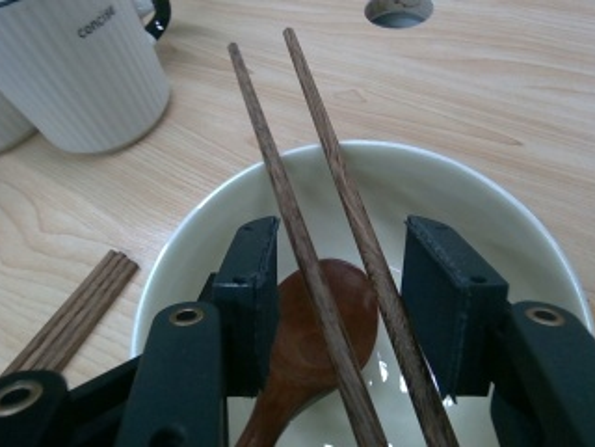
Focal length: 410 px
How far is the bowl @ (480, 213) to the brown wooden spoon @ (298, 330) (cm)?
around 7.1 cm
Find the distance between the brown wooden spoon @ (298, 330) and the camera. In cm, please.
around 13.7 cm
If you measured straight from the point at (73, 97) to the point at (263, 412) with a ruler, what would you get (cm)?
around 19.4 cm
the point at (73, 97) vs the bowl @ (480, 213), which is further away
the point at (73, 97)
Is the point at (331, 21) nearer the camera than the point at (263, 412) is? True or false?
false
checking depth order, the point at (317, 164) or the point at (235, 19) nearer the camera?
the point at (317, 164)
